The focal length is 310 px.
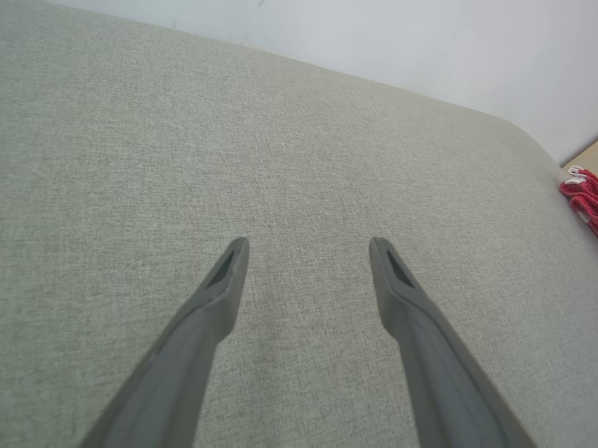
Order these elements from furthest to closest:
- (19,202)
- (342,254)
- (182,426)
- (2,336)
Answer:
1. (342,254)
2. (19,202)
3. (2,336)
4. (182,426)

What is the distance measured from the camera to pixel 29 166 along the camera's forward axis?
0.147 metres

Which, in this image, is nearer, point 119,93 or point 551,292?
point 119,93

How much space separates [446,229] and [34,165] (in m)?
0.270

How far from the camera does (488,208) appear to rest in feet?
0.959

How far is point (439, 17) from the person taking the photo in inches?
20.38

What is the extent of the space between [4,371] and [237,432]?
0.089 m

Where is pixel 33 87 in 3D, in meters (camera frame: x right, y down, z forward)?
(-0.159, -0.082, 0.176)

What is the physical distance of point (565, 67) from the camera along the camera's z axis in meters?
0.686

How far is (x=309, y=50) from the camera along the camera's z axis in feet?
1.681

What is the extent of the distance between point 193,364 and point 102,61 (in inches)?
9.40

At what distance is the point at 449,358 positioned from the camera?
0.063 m

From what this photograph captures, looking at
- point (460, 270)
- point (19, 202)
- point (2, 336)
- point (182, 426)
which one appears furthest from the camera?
point (460, 270)

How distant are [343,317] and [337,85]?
27.0cm

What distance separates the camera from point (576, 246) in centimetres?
33.6

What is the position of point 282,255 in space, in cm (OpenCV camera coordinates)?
(-1.0, 1.8, 17.2)

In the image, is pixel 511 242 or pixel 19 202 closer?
pixel 19 202

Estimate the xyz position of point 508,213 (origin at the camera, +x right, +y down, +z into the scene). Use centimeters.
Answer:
(21.5, -1.1, 30.6)

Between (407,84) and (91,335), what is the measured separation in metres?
0.677

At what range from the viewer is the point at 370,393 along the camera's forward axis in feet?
0.506

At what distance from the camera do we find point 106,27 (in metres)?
0.249

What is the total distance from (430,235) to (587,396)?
175 mm

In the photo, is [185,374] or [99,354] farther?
[99,354]
